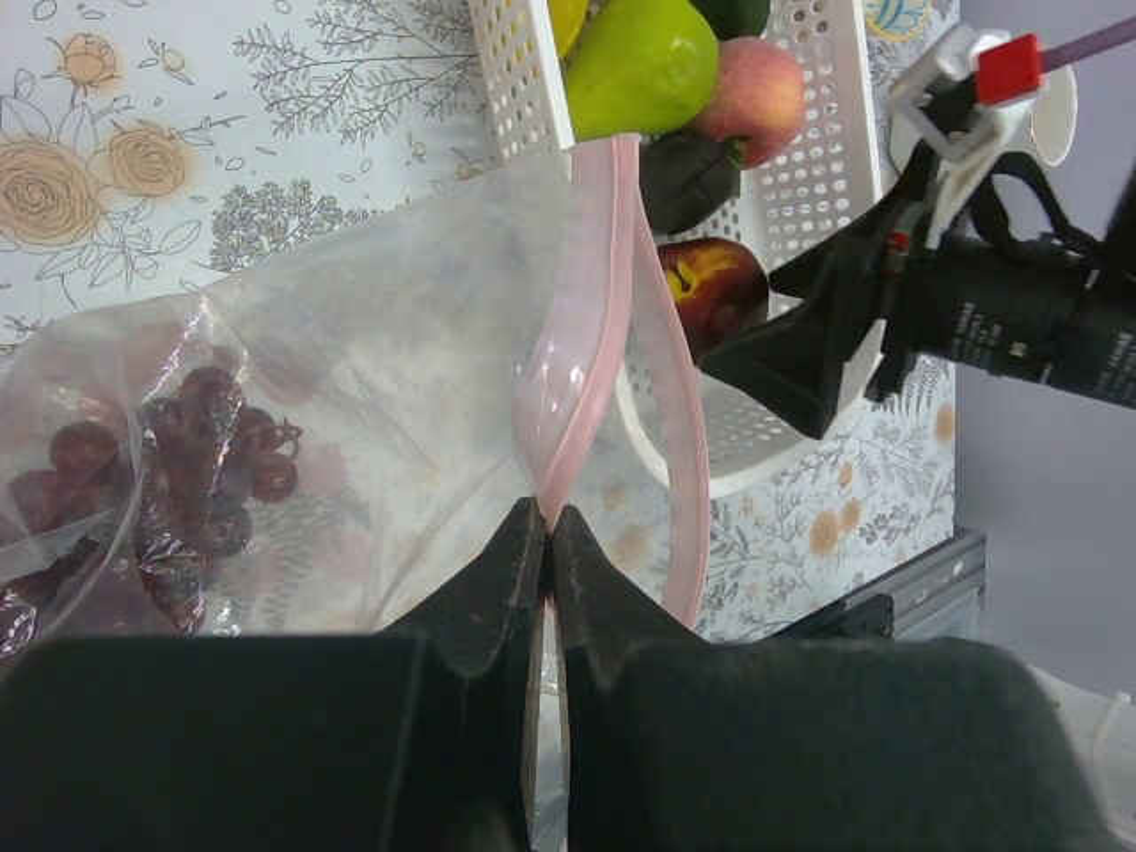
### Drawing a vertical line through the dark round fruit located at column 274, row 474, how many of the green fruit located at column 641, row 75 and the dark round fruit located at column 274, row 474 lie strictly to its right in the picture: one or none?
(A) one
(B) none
A

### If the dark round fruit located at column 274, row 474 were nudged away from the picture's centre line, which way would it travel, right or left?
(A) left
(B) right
A

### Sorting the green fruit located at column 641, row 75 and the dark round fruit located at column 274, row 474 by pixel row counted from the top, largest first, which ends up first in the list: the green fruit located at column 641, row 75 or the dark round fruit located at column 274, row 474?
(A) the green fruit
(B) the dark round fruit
B

